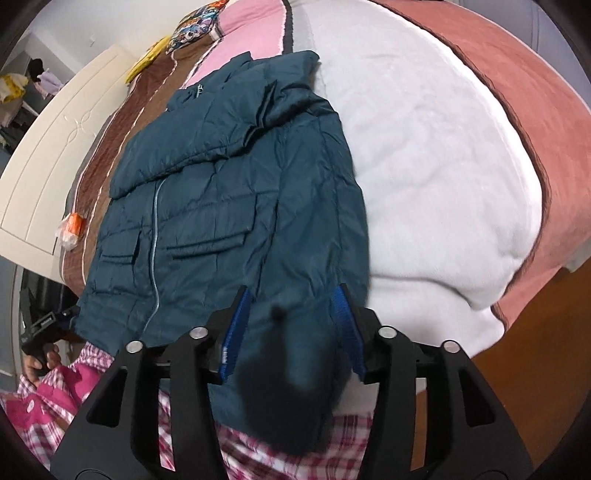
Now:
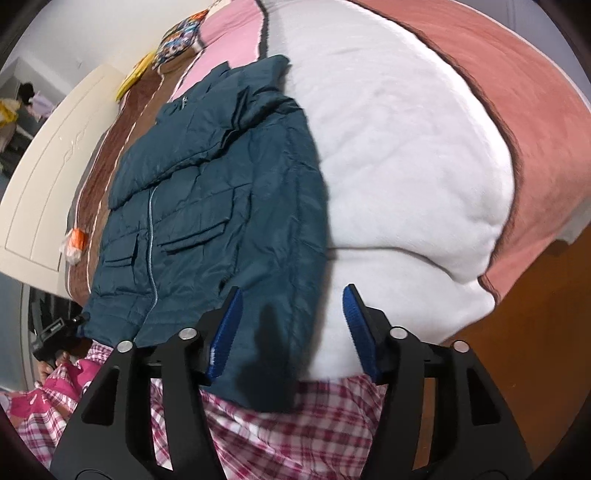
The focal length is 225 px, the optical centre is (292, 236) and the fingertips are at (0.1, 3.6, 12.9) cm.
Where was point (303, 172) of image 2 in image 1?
[341, 187]
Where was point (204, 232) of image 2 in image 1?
[219, 240]
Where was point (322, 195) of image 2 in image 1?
[364, 218]
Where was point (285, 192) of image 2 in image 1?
[321, 209]
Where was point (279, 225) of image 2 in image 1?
[315, 248]
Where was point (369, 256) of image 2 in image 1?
[405, 286]
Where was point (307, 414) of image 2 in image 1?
[334, 448]
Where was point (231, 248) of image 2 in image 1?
[252, 265]
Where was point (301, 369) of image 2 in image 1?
[334, 403]
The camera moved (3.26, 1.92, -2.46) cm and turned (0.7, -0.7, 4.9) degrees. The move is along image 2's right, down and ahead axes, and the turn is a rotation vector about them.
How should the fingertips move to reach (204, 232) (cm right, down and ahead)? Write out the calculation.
Same point in image 1: (219, 240)
Lens distortion: too large to triangulate
Depth ~ 26.1 cm
Right of the camera ~ -10.8 cm
Down from the camera ~ -0.5 cm
From the fingertips = (right, down, depth) - fingertips = (-10.8, -0.5, 26.1) - (0.1, 3.6, 12.9) = (-10.9, -4.1, 13.2) cm
Between the fingers? no
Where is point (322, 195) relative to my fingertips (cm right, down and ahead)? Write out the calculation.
Same point in image 1: (364, 218)
Lens distortion: small
With the camera's turn undone = (364, 218) rotated by (-0.7, 0.7, -4.9) degrees = (365, 214)
Parallax in x = 365 - 322 = 43 px
Pixels from centre = 365 - 292 = 73 px
Depth = (focal length * move right - pixels from centre * move ahead) / parallax = (225 * 3.26 - 73 * (-2.46)) / 43 = (733.5 - (-179.58)) / 43 = 913.08 / 43 = 21.2 cm
Right of the camera = (x - centre x) * depth / focal length = (322 - 292) * 21.2 / 225 = 2.8 cm
Down from the camera = (y - centre y) * depth / focal length = (195 - 236) * 21.2 / 225 = -3.9 cm
From the fingertips = (right, down, depth) - fingertips = (2.8, -3.9, 21.2) - (0.1, 3.6, 12.9) = (2.7, -7.5, 8.3) cm
Between the fingers? no
